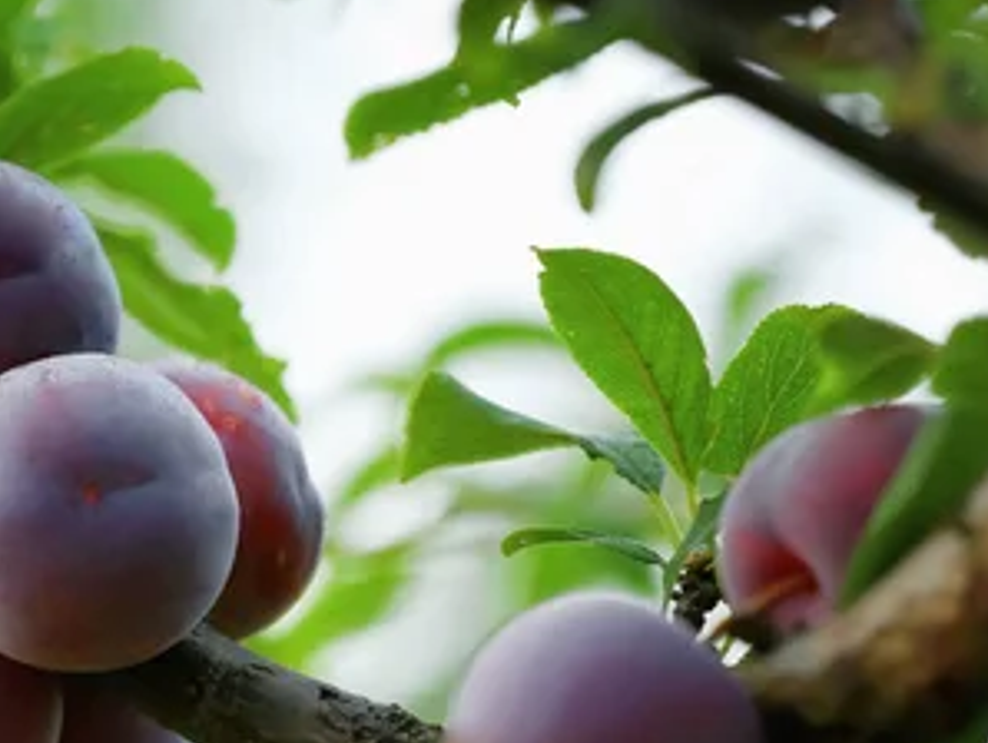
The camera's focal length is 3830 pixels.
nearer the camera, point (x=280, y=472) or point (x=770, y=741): point (x=770, y=741)
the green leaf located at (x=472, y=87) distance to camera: 55.2 cm
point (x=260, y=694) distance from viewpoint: 59.5 cm
